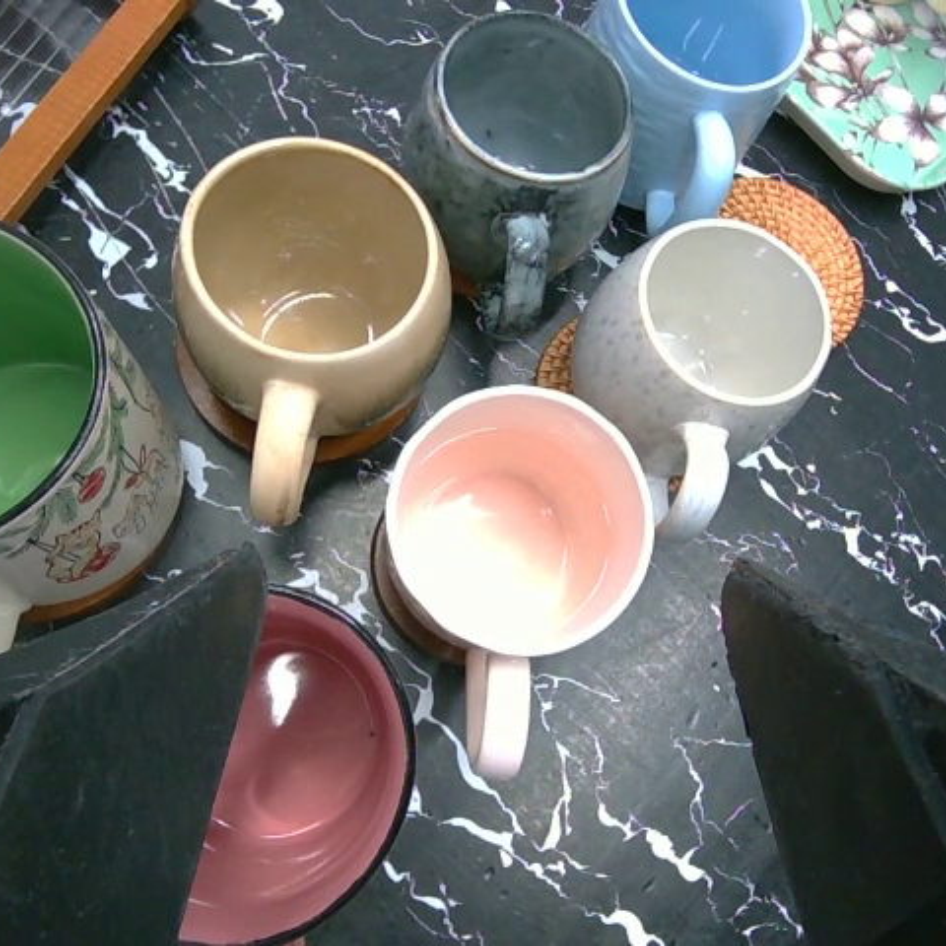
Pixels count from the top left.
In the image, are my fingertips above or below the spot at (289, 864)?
The fingertips appear above the spot at (289, 864) in the image.
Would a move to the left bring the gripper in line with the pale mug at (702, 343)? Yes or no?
no
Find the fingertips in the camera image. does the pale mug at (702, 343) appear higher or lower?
In the camera image, the pale mug at (702, 343) appears higher than the fingertips.
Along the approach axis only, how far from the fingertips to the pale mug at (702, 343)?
Estimated 18.7 centimeters.
